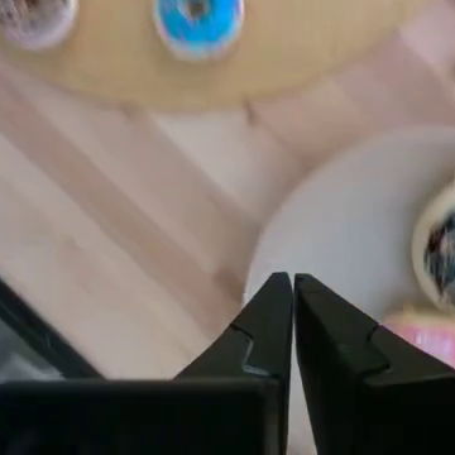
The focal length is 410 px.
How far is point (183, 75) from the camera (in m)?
0.234
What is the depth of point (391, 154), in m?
0.219
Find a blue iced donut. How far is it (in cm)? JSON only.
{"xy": [199, 24], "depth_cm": 21.9}
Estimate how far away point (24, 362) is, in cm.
26.8
